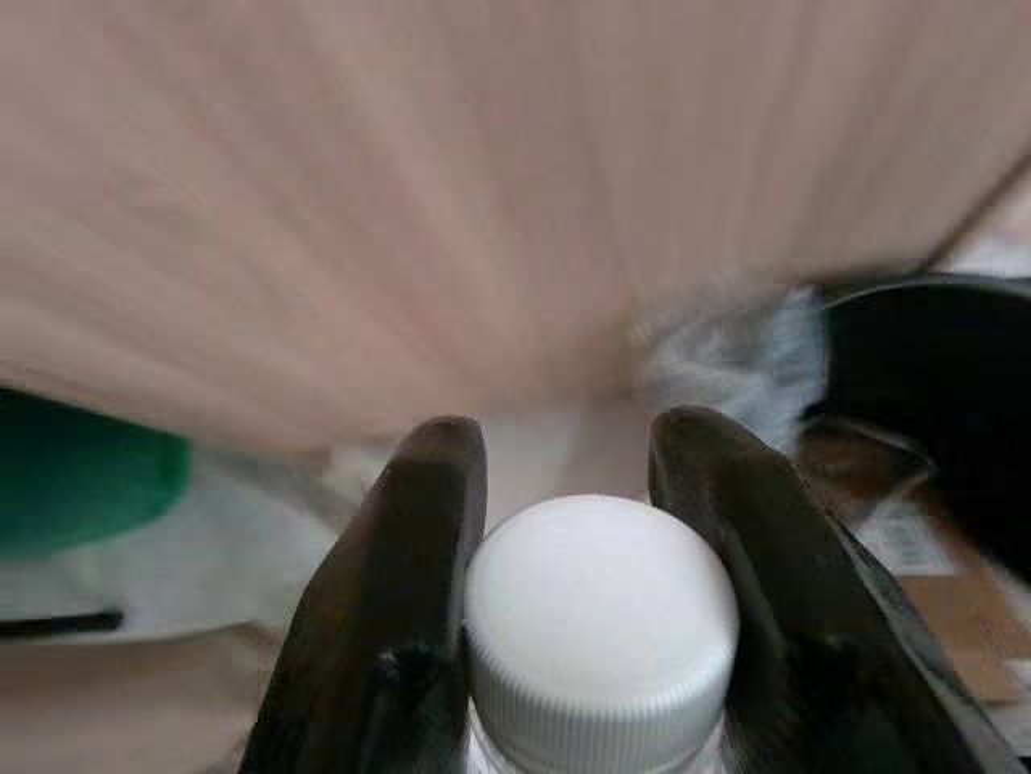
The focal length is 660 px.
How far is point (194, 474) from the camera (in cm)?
87.4
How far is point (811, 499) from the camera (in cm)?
6.9
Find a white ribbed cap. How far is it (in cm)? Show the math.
Position in the image: (600, 629)
Edge pixels: (467, 634), (738, 634)
Span in the image = 738 - 467 = 271 px
Actual span ≈ 2.6 cm
Depth = focal length · actual span / span in the image = 660 · 2.6 / 271 = 6.3 cm
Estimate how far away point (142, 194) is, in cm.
23.5
